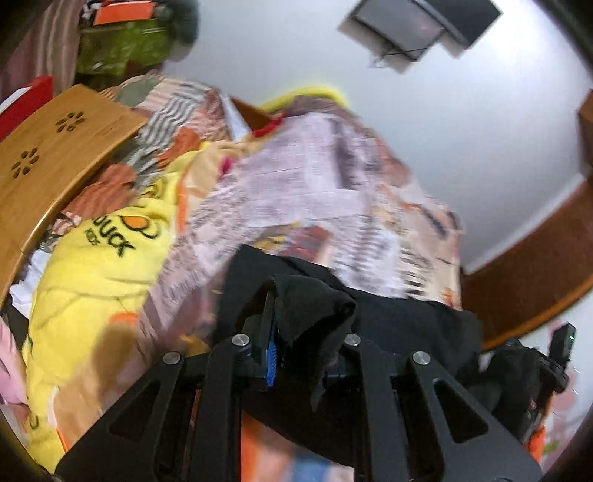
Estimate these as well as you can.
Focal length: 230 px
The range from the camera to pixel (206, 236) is 11.7 inches.
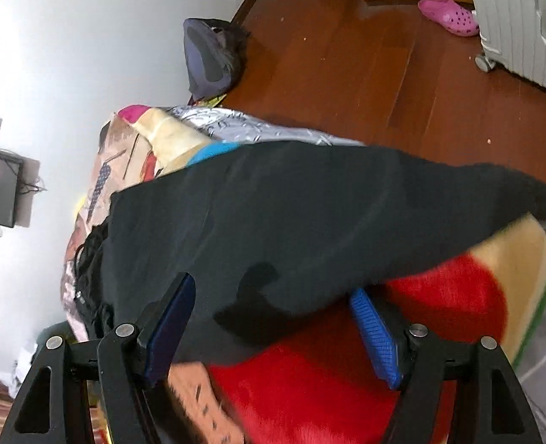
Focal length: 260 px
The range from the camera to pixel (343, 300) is 4.7 inches.
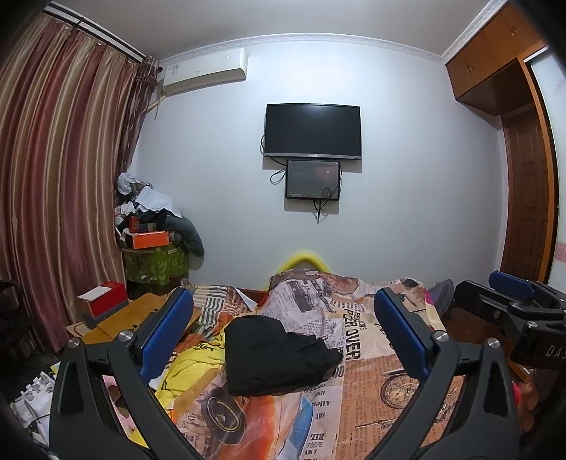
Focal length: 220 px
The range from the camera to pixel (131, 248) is 50.4 inches.
